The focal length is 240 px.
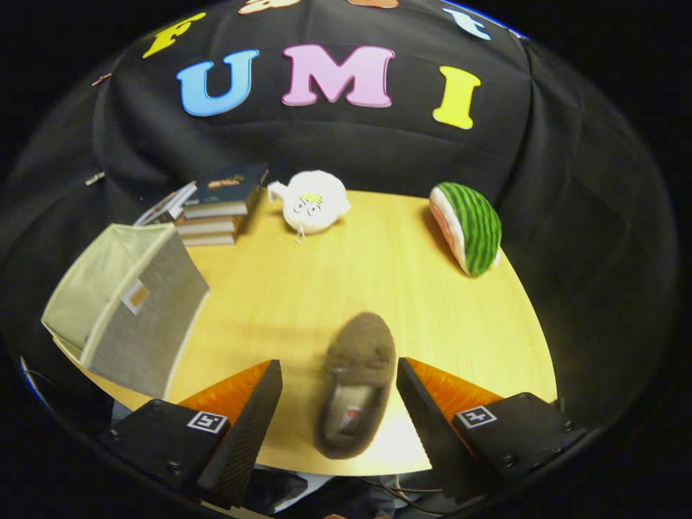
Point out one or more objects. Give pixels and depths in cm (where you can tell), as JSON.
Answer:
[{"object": "white plush toy", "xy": [311, 202], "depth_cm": 50.7}, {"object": "light wooden table", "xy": [319, 287], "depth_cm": 42.8}, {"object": "grey fabric storage box", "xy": [125, 305]}, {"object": "watermelon-slice plush", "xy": [468, 226], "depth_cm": 43.0}, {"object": "brown fuzzy slipper", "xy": [355, 386], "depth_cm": 24.0}]

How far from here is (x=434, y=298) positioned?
41.5 centimetres

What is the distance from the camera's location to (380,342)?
0.275 m

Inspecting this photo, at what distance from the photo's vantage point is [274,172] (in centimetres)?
79.8

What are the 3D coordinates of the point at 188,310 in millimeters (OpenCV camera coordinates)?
(-271, 98, 334)

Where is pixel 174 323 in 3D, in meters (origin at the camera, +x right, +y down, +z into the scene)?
(-0.272, 0.113, 0.289)

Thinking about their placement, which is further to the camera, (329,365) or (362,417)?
(329,365)

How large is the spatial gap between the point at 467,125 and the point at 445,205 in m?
0.521

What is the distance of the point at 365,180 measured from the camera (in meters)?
0.837

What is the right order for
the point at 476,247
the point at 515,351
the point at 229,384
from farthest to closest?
1. the point at 476,247
2. the point at 515,351
3. the point at 229,384

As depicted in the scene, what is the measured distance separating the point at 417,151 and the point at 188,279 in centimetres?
82.5

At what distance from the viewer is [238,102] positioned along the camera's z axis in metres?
0.575

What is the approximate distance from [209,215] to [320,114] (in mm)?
532

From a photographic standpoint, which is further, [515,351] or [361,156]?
[361,156]

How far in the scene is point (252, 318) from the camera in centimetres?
36.7

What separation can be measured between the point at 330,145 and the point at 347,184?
7.18 inches

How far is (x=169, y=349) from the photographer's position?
0.877 ft

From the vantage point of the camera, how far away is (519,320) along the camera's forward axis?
1.186 ft
